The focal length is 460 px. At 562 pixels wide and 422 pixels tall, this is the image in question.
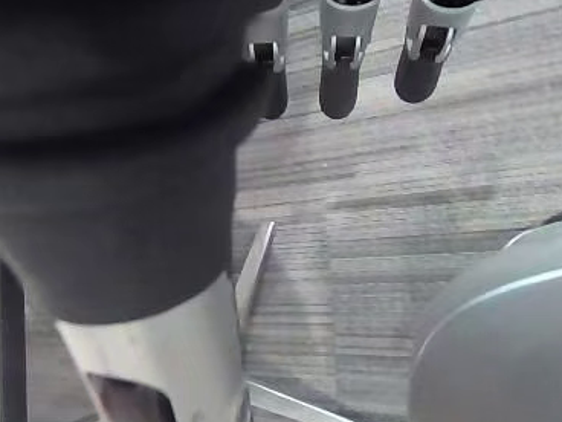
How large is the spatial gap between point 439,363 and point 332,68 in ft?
0.380

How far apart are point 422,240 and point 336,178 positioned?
141mm

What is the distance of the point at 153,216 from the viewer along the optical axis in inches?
2.38

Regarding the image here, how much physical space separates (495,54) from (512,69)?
2.8 centimetres

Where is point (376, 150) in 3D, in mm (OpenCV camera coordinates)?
(124, -80, 620)

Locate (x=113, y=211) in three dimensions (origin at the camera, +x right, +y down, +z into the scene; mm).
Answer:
(-21, 0, 58)

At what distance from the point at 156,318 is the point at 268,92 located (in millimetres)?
38

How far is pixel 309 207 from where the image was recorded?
2.145ft

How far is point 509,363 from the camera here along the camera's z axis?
15.0cm

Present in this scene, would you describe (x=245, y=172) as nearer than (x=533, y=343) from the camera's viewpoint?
No

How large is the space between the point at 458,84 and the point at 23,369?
0.876 meters

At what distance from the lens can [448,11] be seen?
0.107 m

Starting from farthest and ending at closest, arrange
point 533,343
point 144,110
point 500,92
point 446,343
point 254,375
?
point 254,375
point 500,92
point 446,343
point 533,343
point 144,110

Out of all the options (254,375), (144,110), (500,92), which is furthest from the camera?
(254,375)

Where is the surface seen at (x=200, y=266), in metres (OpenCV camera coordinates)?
(-0.012, 0.008, 0.069)

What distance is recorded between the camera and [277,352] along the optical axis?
0.657 meters

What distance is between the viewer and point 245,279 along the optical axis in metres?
0.664

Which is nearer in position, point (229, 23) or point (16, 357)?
point (229, 23)

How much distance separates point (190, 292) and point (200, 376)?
1.7 cm

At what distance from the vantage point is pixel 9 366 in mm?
825

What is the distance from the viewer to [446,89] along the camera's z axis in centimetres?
58.9

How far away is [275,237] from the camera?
0.671 meters

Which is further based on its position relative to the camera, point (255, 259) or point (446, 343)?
point (255, 259)
